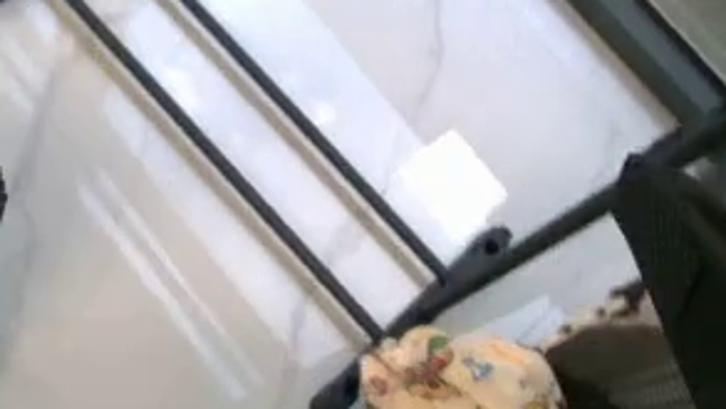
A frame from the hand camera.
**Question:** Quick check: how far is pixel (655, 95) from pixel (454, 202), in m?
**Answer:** about 0.478 meters

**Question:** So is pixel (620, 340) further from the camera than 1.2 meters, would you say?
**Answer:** no

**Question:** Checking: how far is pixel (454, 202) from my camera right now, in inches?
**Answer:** about 47.7 inches

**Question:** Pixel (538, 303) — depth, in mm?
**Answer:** about 1210 millimeters

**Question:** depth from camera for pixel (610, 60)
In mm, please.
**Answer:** about 1459 millimeters

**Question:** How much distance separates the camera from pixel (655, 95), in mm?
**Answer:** about 1460 millimeters

